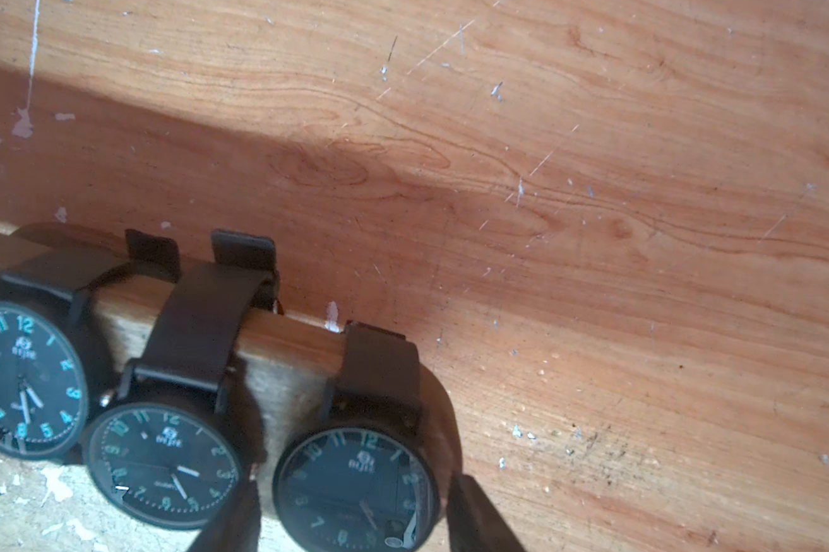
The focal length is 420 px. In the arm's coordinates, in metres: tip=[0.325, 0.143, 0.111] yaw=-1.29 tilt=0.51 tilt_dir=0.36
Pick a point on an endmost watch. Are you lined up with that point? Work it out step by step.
Endmost watch: pixel (353, 493)
Where the gripper would land: (359, 492)
Gap right in the image ~ -0.001 m
Gap up in the image ~ -0.001 m
Image right, in the arm's axes = (cos(yaw), sin(yaw)) = (cos(-1.29), sin(-1.29)) = (0.277, -0.961)
Image up, in the arm's axes = (-sin(yaw), cos(yaw)) = (0.961, 0.277)
Move = gap right * image right + gap up * image up = -0.001 * (0.277, -0.961) + (-0.001) * (0.961, 0.277) = (-0.001, 0.001) m
New position = tip + move = (0.325, 0.143) + (-0.001, 0.001) = (0.324, 0.144) m
Length of the move = sqrt((-0.001)**2 + 0.001**2) = 0.001 m
Lined up (within 0.02 m)? 0.001 < 0.02, so yes
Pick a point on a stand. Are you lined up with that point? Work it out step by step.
Stand: pixel (293, 362)
Where the gripper would land: (359, 492)
Gap right in the image ~ -0.016 m
Gap up in the image ~ 0.027 m
Image right, in the arm's axes = (cos(yaw), sin(yaw)) = (cos(-1.29), sin(-1.29)) = (0.277, -0.961)
Image up, in the arm's axes = (-sin(yaw), cos(yaw)) = (0.961, 0.277)
Move = gap right * image right + gap up * image up = -0.016 * (0.277, -0.961) + 0.027 * (0.961, 0.277) = (0.022, 0.023) m
New position = tip + move = (0.325, 0.143) + (0.022, 0.023) = (0.347, 0.166) m
Length of the move = sqrt(0.022**2 + 0.023**2) = 0.032 m
Lined up (within 0.02 m)? 0.032 >= 0.02, so no
